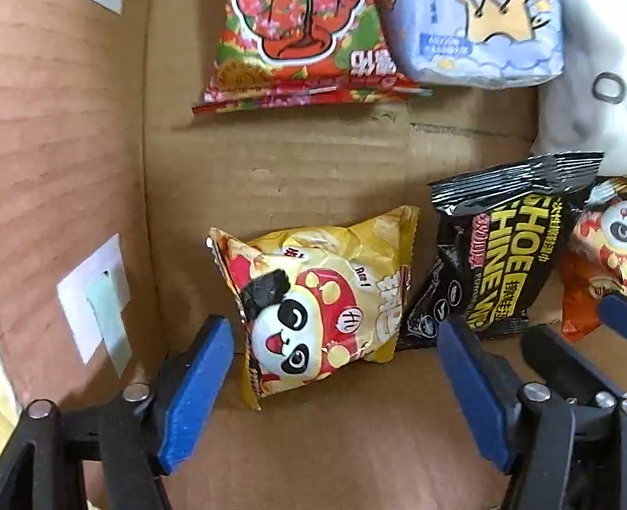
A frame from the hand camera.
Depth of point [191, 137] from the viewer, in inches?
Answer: 4.1 inches.
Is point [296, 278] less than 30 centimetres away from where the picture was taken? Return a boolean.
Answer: True
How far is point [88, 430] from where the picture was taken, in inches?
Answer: Roughly 2.7 inches.
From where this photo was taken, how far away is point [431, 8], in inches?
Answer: It's 2.6 inches away.
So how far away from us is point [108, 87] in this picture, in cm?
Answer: 9.1 centimetres, roughly.
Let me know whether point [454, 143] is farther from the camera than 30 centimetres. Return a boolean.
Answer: False
